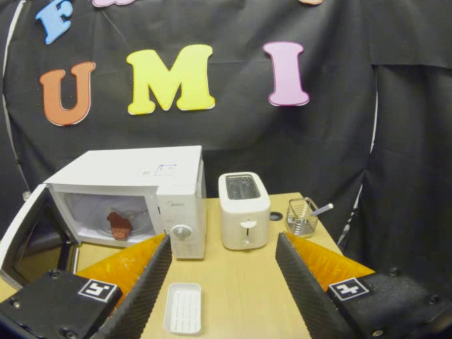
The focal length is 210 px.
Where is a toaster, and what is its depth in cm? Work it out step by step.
Pixel: (244, 210)
Endpoints: (221, 212), (270, 209)
Size in the image = √((270 - 221)² + (212 - 209)²) = 49 px
Physical size ≈ 11.7 cm
Depth = focal length × physical size / size in the image = 210 × 11.7 / 49 = 50.1 cm
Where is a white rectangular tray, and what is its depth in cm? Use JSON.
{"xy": [183, 308], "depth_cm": 32.3}
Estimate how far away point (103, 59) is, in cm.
73.8
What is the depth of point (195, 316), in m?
0.302
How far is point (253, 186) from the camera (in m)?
0.584
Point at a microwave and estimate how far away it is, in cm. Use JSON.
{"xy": [134, 177], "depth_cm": 46.3}
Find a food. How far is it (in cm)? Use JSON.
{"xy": [118, 224], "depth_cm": 54.8}
